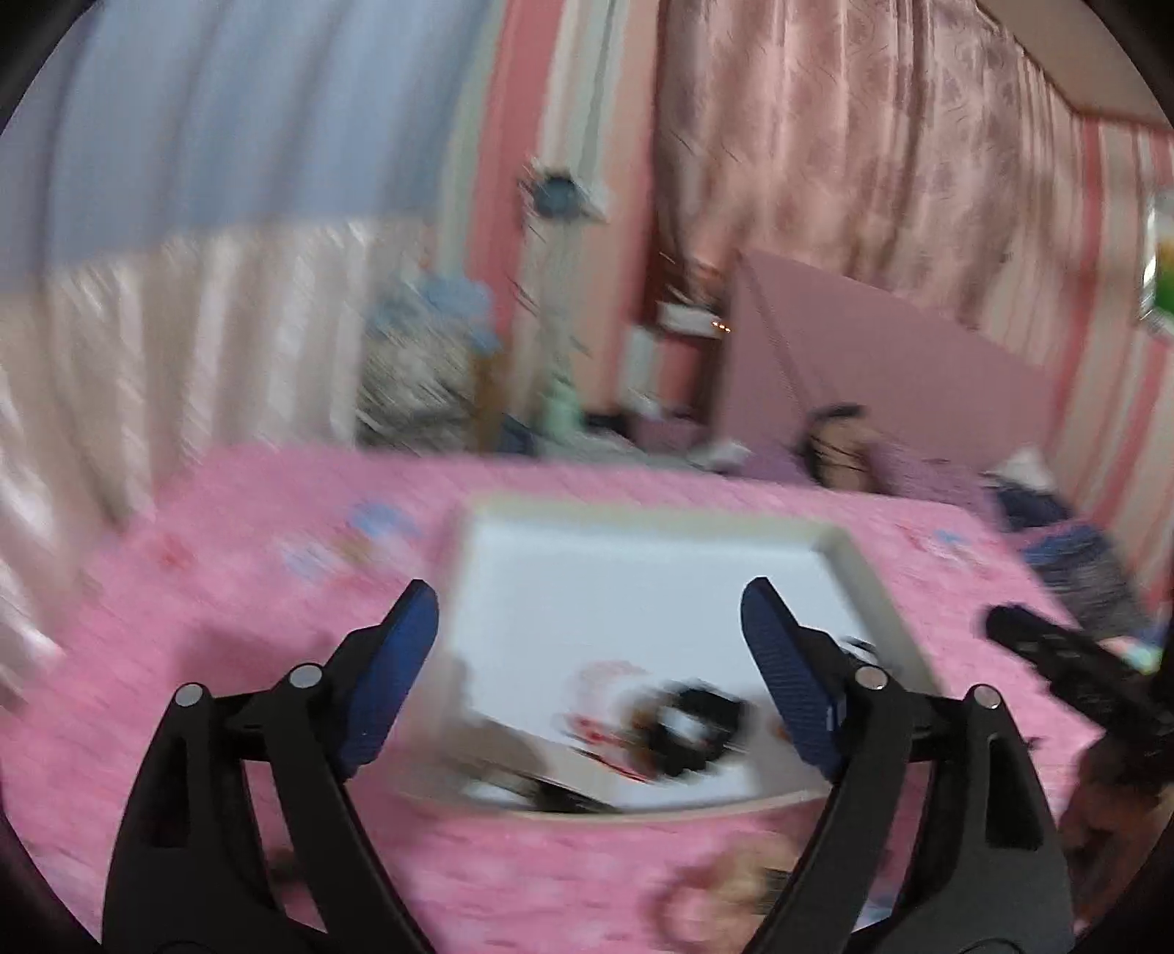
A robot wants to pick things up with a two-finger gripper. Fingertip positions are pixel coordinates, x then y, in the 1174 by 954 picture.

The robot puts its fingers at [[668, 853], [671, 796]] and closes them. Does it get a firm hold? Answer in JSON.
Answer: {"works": true}

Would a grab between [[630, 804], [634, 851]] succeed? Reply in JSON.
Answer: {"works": true}

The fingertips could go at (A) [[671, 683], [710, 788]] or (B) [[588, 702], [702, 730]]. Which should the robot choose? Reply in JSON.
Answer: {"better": "A", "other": "finger_hits_object"}

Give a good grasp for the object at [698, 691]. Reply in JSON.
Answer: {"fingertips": [[634, 722], [746, 744]]}

